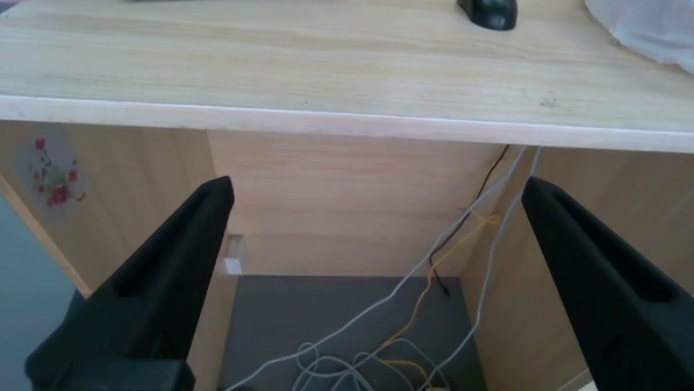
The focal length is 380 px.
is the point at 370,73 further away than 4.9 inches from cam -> Yes.
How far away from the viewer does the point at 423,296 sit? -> Approx. 47.2 inches.
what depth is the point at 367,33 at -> Approx. 13.7 inches.
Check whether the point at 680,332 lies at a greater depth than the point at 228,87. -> No.
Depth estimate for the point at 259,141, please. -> Approx. 33.5 inches.
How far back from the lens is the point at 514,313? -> Approx. 36.2 inches.
